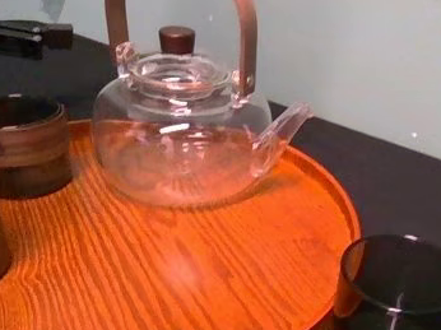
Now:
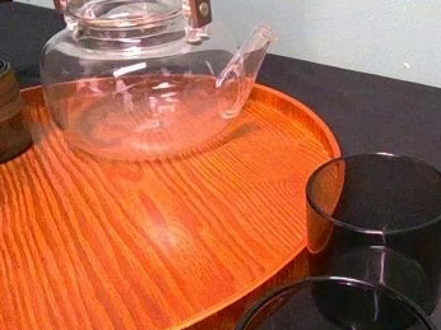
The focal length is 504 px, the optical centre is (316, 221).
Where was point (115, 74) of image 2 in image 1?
[162, 131]
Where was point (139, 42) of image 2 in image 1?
[186, 104]
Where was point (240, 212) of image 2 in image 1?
[267, 267]
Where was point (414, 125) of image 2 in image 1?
[420, 195]
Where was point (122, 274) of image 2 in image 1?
[164, 318]
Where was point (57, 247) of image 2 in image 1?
[103, 286]
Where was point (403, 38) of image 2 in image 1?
[413, 111]
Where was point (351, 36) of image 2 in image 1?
[365, 102]
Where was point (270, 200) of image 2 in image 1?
[294, 258]
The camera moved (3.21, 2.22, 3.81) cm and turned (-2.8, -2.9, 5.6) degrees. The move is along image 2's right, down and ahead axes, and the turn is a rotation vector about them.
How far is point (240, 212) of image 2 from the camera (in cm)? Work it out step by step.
Same point in image 1: (267, 267)
Lens distortion: small
Without the rotation = (267, 267) rotated by (2.8, 2.9, -5.6) degrees = (296, 245)
Shift in x = 296 - 240 = 56 px
Pixels from centre = 296 - 316 = -20 px
Depth = (focal length · move right - pixels from centre · move ahead) / shift = (504 · 3.21 - (-20) · 3.81) / 56 = (1617.84 - (-76.2)) / 56 = 1694.04 / 56 = 30.3 cm
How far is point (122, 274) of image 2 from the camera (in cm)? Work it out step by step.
Same point in image 1: (164, 318)
Lens distortion: small
Without the rotation = (164, 318) rotated by (2.8, 2.9, -5.6) degrees = (201, 304)
Shift in x = 201 - 122 = 79 px
Pixels from centre = 201 - 316 = -115 px
Depth = (focal length · move right - pixels from centre · move ahead) / shift = (504 · 3.21 - (-115) · 3.81) / 79 = (1617.84 - (-438.15)) / 79 = 2055.99 / 79 = 26.0 cm
